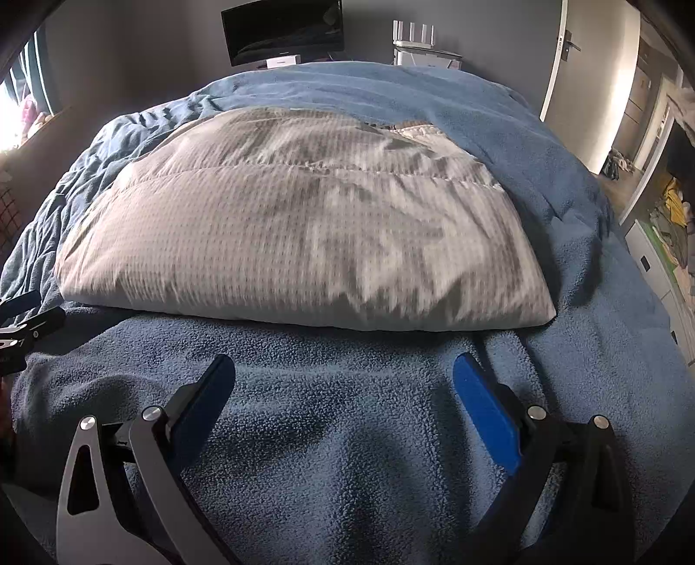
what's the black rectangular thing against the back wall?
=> It looks like a flat screen, either a TV or a monitor.
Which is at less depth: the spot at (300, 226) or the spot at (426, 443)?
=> The spot at (426, 443).
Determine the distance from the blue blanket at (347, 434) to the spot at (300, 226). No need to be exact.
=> 14 cm.
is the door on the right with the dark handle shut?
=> No, that door is open, and you can see through to another area beyond it.
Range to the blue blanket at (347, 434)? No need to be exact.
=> 14 cm.
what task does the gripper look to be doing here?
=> It looks like it's handling or folding the pale fabric item laid out on the bed.
